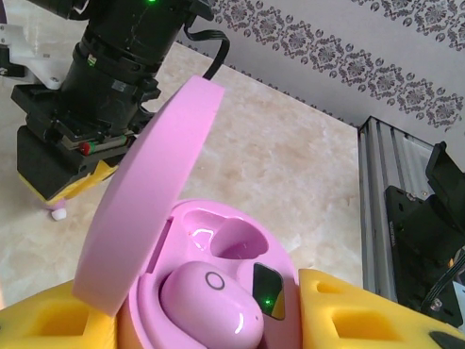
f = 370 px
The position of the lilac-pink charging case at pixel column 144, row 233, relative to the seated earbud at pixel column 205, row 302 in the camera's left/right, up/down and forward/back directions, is 0.4 inches left, 0.6 inches up and 0.3 inches back.
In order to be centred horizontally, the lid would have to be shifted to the right.
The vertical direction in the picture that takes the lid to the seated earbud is down.
